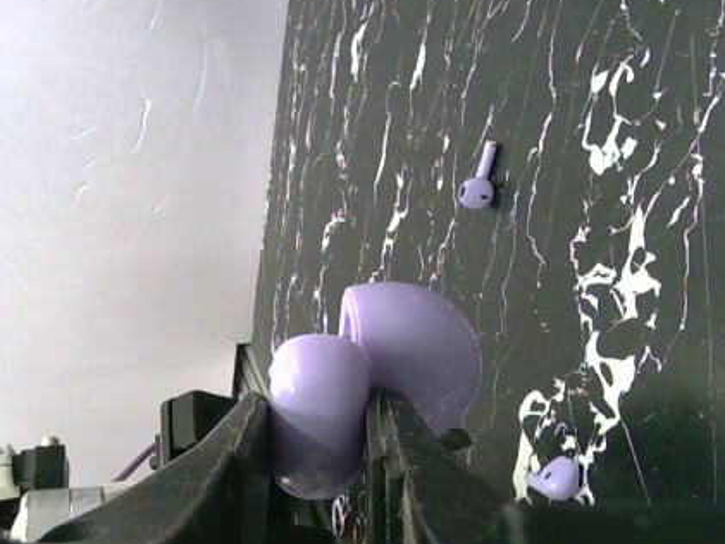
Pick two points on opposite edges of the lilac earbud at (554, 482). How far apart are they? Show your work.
Actual span: about 1.8 cm
Endpoints: (541, 491), (579, 468)
Span in the image = sqrt((579 - 541)^2 + (491 - 468)^2) = 44 px
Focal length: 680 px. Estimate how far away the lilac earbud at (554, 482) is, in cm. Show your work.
Depth = focal length * actual span / span in the image = 680 * 1.8 / 44 = 27.8 cm
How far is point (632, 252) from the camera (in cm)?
23.8
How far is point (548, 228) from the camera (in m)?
0.285
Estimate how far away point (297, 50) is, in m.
0.691
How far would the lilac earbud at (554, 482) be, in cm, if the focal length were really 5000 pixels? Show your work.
Depth = focal length * actual span / span in the image = 5000 * 1.8 / 44 = 204.5 cm
